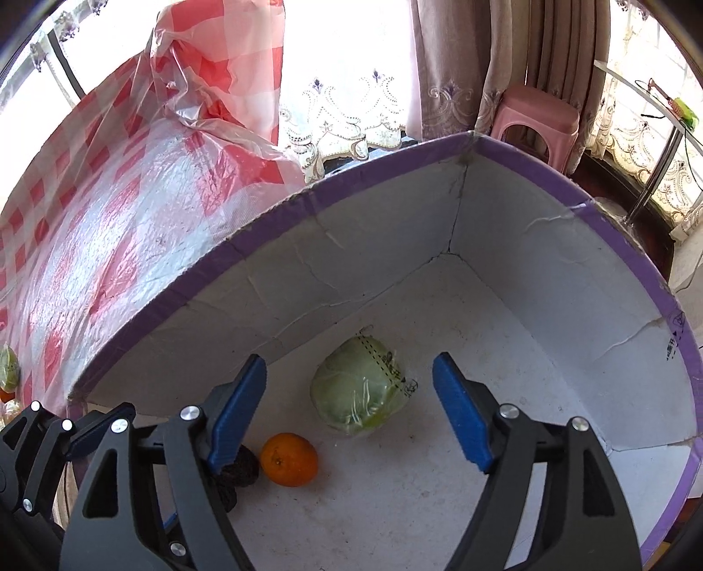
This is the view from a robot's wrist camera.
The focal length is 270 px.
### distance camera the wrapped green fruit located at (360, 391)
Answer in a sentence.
That's 145 mm.

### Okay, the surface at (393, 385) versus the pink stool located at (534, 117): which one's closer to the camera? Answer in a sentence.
The surface at (393, 385) is in front.

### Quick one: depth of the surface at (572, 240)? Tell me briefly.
Estimated at 111 mm.

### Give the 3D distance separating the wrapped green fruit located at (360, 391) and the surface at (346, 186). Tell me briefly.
Close to 109 mm.

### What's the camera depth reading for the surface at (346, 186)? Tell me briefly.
121 mm, roughly.

